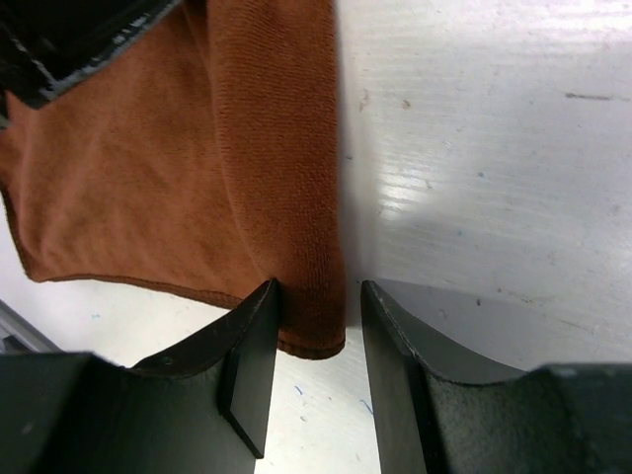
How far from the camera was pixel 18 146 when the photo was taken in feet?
0.862

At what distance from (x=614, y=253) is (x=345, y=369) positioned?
0.112 meters

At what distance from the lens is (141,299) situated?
263 millimetres

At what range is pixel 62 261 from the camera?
0.275m

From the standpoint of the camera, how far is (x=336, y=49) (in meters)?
0.129

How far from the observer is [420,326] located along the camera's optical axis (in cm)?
9.7

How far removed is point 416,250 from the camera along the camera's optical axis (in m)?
0.136

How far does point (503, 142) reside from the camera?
0.360 ft

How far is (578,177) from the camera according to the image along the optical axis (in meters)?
0.102

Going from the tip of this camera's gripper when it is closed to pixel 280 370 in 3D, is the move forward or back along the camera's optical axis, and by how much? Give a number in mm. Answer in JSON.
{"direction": "forward", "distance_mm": 51}

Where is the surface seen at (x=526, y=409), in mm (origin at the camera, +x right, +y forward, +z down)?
(19, 36, 16)

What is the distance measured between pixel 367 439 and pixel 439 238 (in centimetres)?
10.8

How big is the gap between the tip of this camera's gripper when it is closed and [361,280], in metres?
0.017

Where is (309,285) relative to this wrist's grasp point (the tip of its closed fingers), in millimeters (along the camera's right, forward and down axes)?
(-4, -2, -2)

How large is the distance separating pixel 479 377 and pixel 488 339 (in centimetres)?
9.9

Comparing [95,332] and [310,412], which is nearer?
[310,412]

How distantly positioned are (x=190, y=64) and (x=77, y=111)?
3.71 inches

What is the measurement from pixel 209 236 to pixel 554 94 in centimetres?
14.2

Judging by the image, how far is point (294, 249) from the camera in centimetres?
14.4

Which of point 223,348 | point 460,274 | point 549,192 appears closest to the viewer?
point 223,348

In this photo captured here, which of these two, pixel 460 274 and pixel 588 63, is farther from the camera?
pixel 460 274

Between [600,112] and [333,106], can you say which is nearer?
[600,112]

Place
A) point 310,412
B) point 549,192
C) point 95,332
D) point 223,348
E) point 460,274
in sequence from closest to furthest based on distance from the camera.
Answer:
point 223,348 → point 549,192 → point 460,274 → point 310,412 → point 95,332

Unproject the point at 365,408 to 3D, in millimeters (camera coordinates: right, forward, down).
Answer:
(19, 174, 74)

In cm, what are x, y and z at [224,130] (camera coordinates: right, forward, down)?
(-3.5, 13.8, -4.0)

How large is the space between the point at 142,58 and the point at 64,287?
0.261 metres

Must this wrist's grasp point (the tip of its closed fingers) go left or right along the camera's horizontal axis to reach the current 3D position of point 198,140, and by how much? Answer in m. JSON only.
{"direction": "left", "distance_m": 0.053}
